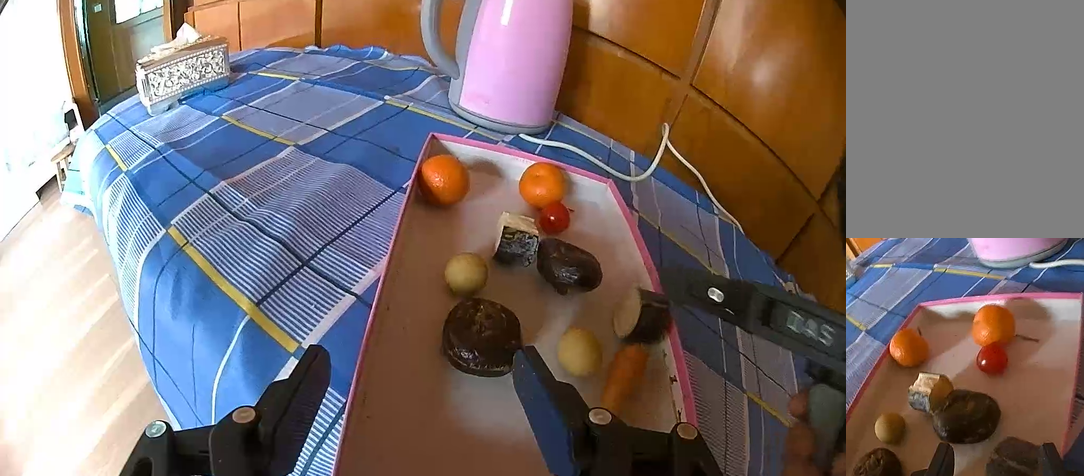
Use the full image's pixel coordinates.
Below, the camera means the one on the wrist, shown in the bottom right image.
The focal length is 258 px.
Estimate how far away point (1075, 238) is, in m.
0.324
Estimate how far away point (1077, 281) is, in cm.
26.1
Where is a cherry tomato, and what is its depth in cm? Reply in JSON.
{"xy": [992, 359], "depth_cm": 20.2}
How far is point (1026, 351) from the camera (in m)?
0.220
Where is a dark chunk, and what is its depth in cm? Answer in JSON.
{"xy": [1015, 469], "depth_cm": 12.5}
